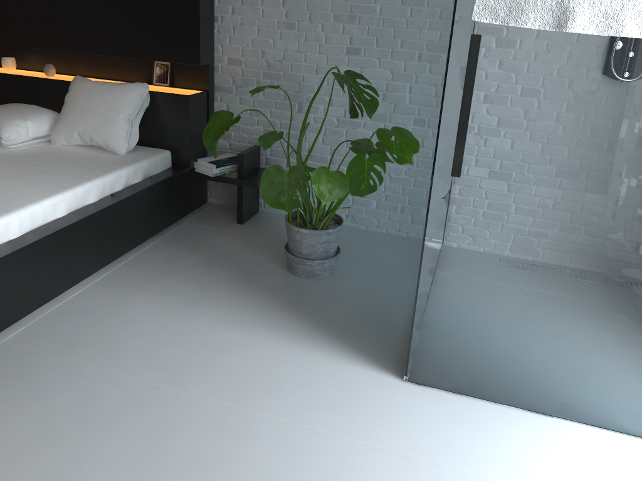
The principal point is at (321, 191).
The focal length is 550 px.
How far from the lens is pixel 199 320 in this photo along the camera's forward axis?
2.39 meters

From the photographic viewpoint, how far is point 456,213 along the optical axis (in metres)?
1.84

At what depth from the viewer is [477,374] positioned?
198cm

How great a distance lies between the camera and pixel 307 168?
3.12 m

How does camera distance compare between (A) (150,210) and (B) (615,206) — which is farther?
(A) (150,210)

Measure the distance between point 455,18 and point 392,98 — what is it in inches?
60.6

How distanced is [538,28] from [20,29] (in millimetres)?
3325

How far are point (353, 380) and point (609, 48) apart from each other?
1405 mm

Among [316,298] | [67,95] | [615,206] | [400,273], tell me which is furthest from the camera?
[67,95]

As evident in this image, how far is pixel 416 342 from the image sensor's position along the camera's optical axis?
6.62 ft

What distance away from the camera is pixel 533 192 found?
1.74 meters

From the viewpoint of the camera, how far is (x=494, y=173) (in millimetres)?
1760

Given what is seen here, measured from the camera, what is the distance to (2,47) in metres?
3.83

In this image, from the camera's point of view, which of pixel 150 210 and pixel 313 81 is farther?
pixel 313 81

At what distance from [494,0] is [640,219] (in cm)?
79

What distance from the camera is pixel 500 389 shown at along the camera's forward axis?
1.97 meters

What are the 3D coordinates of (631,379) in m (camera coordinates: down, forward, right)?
(0.62, 1.83, 1.02)

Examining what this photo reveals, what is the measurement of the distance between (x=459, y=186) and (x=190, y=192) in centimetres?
207

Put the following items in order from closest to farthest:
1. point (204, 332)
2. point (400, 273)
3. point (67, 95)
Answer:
point (204, 332) → point (400, 273) → point (67, 95)

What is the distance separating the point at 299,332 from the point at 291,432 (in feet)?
1.91

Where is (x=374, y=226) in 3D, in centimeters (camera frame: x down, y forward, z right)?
(22, 346, 34)

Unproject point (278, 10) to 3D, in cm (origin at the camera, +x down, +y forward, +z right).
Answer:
(-106, 325, -25)

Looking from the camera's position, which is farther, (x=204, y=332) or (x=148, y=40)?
(x=148, y=40)
